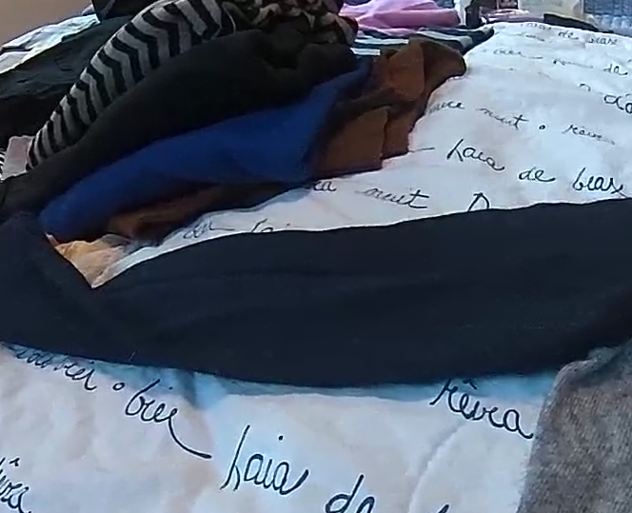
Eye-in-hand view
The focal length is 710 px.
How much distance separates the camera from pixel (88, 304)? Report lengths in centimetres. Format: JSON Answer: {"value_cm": 34.3}
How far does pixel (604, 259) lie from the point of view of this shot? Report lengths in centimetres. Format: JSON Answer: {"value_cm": 32.0}
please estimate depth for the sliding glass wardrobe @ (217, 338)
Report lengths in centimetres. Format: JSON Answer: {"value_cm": null}
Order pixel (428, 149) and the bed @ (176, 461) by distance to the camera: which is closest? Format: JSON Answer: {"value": "bed @ (176, 461)"}
